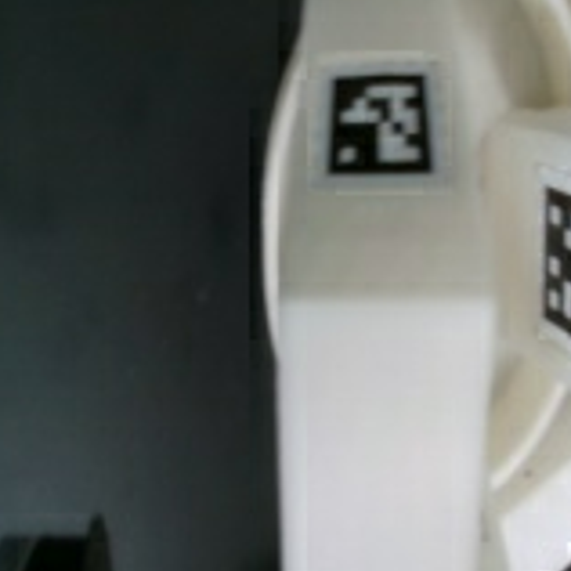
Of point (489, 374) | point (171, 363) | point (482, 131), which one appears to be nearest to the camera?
point (489, 374)

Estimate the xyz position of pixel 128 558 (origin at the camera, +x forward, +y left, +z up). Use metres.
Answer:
(0.202, 0.054, -0.053)

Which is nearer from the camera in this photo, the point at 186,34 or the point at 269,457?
the point at 186,34

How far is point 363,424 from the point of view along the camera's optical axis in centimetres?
9.3

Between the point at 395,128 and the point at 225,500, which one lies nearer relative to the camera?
the point at 395,128

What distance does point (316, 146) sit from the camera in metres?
0.108

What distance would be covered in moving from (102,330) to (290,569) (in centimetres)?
10.9

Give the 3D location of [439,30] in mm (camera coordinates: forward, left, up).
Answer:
(122, -33, 31)

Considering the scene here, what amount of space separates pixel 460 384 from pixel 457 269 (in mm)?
10

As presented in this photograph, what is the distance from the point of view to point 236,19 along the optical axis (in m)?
0.180

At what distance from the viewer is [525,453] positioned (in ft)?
0.559

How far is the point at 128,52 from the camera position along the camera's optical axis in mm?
179

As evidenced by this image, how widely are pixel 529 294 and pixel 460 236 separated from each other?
6.3 centimetres

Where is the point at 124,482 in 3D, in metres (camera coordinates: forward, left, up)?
(0.198, 0.055, -0.038)

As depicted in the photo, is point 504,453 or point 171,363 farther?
point 171,363

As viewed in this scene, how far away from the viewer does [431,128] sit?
0.351 feet

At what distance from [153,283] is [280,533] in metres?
0.067

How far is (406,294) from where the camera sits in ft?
0.290

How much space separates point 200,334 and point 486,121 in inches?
3.93

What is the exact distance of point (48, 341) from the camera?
0.190m

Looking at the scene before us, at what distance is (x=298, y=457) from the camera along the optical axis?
96 mm

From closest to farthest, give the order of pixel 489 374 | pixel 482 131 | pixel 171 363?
pixel 489 374 → pixel 482 131 → pixel 171 363
